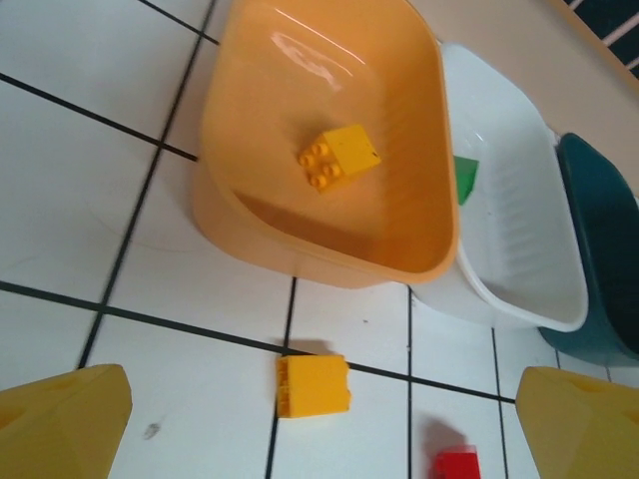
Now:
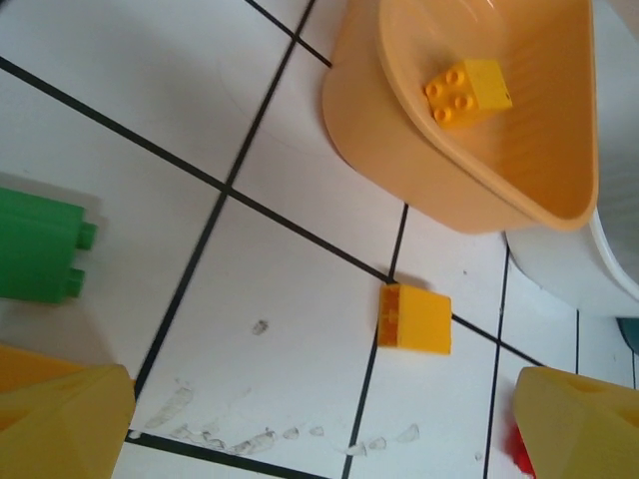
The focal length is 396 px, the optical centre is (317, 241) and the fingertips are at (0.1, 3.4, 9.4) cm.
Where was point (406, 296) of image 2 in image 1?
[294, 367]
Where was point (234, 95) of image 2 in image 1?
[101, 217]
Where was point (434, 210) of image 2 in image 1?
[316, 279]
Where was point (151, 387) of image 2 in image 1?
out of view
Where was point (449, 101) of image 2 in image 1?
[320, 169]
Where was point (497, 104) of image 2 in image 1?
[364, 165]
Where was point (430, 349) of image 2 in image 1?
[326, 411]
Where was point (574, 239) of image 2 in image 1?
[452, 277]
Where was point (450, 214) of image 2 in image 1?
[331, 280]
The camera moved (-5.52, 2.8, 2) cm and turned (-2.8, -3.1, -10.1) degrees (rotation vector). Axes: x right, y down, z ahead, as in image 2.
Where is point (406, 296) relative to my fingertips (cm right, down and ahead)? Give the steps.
Same point in image 1: (294, 367)
Lens distortion: small
Without the rotation = (294, 367) rotated by (2.8, 3.1, 10.1) degrees = (296, 342)
Shift in x = 296 − 406 = -110 px
Pixels from centre = 296 − 317 = -21 px
Depth = (focal length × move right − pixels from centre × move ahead) / shift = (396 × (-5.52) − (-21) × 2) / (-110) = (-2185.92 − (-42)) / (-110) = -2143.92 / (-110) = 19.5 cm
Right of the camera = (x − centre x) × depth / focal length = (406 − 317) × 19.5 / 396 = 4.4 cm
Down from the camera = (y − centre y) × depth / focal length = (296 − 241) × 19.5 / 396 = 2.7 cm
Offset = (right, down, depth) − fingertips = (4.4, 2.7, 19.5) − (0.1, 3.4, 9.4) = (4.3, -0.7, 10.1) cm
Would closing now pinch that exact spot? no
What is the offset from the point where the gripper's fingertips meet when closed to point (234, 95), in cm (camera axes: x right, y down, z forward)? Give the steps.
Same point in image 1: (101, 217)
Lens distortion: small
Without the rotation = (101, 217) rotated by (2.8, 3.1, 10.1) degrees = (136, 164)
Shift in x = 136 − 234 = -98 px
Pixels from centre = 136 − 317 = -181 px
Depth = (focal length × move right − pixels from centre × move ahead) / shift = (396 × (-5.52) − (-181) × 2) / (-98) = (-2185.92 − (-362)) / (-98) = -1823.92 / (-98) = 18.6 cm
Right of the camera = (x − centre x) × depth / focal length = (234 − 317) × 18.6 / 396 = -3.9 cm
Down from the camera = (y − centre y) × depth / focal length = (95 − 241) × 18.6 / 396 = -6.9 cm
Offset = (right, down, depth) − fingertips = (-3.9, -6.9, 18.6) − (0.1, 3.4, 9.4) = (-4.0, -10.3, 9.2) cm
Would closing now pinch that exact spot? no
